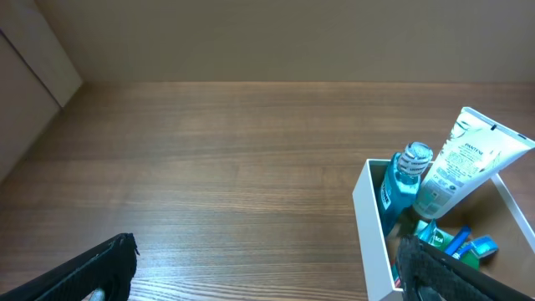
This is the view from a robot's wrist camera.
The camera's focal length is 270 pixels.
distance gripper fingertips→the mouthwash @ column 396, row 195 in cm? Round it. 31 cm
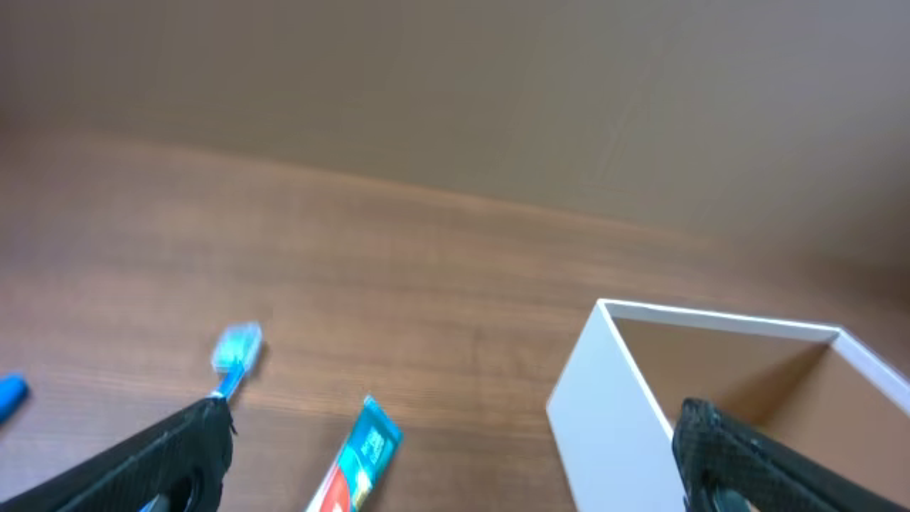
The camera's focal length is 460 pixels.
distance gripper fingertips→the toothpaste tube @ column 374, row 440 in cm? Round it. 19 cm
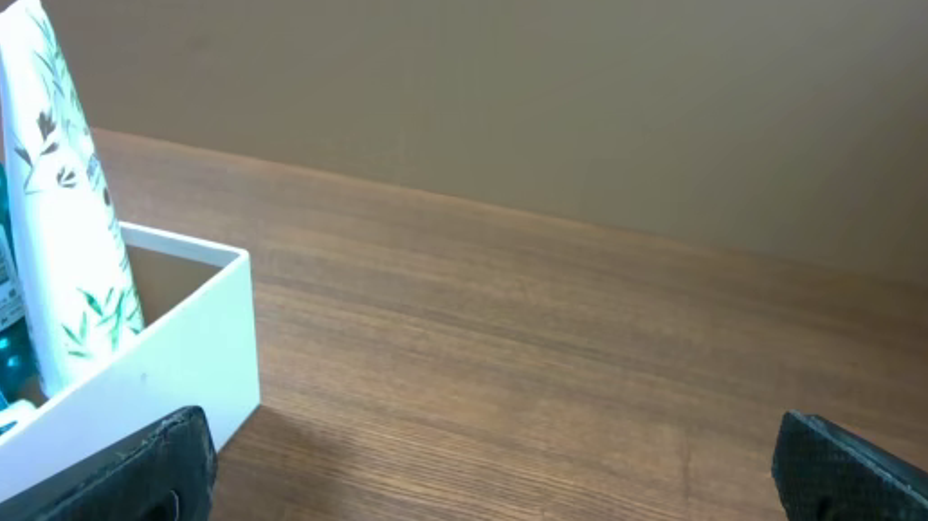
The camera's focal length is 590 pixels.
distance gripper fingertips→the shampoo tube @ column 85, row 314 in cm? Round it. 26 cm
